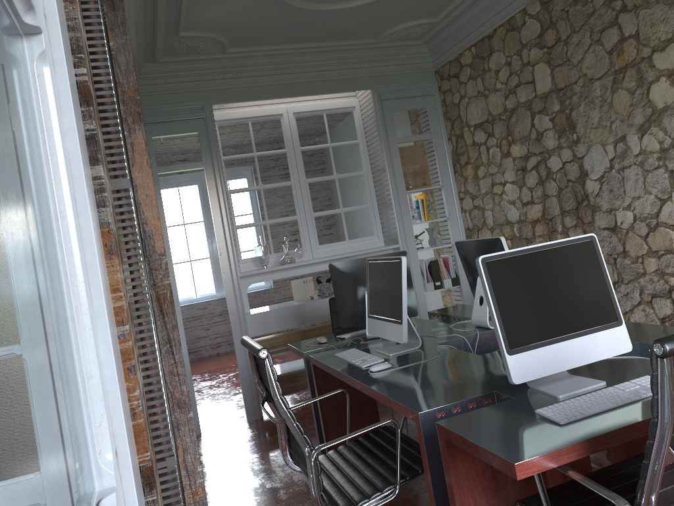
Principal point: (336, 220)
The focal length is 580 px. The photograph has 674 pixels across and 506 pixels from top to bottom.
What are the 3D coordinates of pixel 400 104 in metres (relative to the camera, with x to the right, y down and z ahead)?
(0.60, -1.09, 5.47)

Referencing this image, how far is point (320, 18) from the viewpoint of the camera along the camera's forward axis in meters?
4.36

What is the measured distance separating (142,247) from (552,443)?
2.34 metres

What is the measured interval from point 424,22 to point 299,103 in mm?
1424

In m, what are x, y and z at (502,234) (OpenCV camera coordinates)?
(1.41, 0.12, 4.98)

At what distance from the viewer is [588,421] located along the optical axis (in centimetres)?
162

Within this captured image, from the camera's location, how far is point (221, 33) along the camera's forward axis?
432 cm

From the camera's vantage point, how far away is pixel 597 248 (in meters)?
2.04

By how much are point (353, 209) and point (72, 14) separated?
4950 mm

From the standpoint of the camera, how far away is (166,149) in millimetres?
4838

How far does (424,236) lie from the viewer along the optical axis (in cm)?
643

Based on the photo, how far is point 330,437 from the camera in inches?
128

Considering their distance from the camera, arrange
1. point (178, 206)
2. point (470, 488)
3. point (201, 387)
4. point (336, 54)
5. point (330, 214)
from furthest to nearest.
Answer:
point (178, 206) > point (201, 387) > point (330, 214) > point (336, 54) > point (470, 488)

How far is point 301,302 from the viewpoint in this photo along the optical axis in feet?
17.0

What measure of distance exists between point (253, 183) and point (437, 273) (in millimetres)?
1912

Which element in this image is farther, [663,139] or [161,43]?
[161,43]

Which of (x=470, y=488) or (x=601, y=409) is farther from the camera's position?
(x=470, y=488)

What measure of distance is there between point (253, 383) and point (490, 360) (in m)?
2.82

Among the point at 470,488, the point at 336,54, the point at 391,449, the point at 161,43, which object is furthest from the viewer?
the point at 336,54

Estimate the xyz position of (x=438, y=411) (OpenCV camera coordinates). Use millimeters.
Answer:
(342, 646, 1971)

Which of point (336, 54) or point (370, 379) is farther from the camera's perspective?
point (336, 54)

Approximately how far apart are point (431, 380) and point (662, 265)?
198 centimetres

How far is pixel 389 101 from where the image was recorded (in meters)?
5.44
